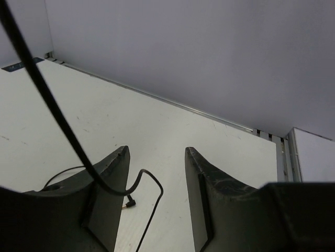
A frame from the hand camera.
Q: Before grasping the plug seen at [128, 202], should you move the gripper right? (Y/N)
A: N
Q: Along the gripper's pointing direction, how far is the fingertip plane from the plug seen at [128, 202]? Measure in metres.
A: The plug seen at [128, 202] is 0.023 metres ahead.
